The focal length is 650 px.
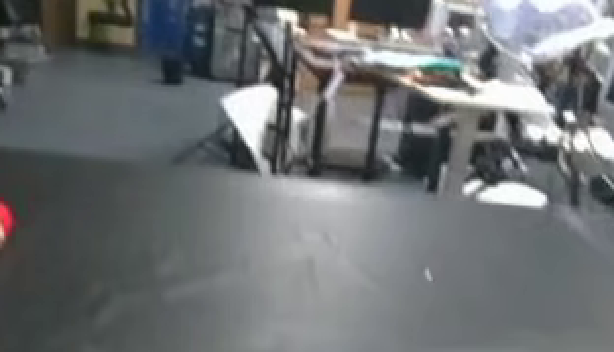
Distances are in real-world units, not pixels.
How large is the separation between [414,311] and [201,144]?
11.807 feet

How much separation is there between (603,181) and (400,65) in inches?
26.78

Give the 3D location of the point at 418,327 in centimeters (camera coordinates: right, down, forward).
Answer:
(8.4, 11.5, 48.8)

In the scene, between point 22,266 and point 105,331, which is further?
point 22,266

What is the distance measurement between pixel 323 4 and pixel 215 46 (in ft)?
14.318

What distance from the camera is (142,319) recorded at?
0.445 m

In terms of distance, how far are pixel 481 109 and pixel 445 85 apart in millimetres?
189

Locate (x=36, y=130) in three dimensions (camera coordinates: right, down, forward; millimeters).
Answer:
(-1684, -278, 4006)

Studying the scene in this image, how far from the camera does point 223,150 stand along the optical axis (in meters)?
3.985

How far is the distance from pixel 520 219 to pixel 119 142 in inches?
139.16

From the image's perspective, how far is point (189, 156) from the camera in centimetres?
379.6

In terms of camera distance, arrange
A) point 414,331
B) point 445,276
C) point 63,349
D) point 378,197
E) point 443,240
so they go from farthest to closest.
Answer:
point 378,197 → point 443,240 → point 445,276 → point 414,331 → point 63,349

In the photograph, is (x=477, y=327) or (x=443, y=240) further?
(x=443, y=240)

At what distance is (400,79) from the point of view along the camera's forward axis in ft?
6.423

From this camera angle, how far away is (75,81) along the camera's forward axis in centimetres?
552.0

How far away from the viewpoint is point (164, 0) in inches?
297.63

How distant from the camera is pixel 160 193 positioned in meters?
0.693

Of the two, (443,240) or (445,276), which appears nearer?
(445,276)

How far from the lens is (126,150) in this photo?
3.833 meters

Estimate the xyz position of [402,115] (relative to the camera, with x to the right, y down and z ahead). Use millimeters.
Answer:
(642, -406, 4455)

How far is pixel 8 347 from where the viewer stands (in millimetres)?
393

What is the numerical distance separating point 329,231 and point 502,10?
123.3cm

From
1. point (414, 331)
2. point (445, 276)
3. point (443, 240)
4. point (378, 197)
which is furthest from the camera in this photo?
point (378, 197)
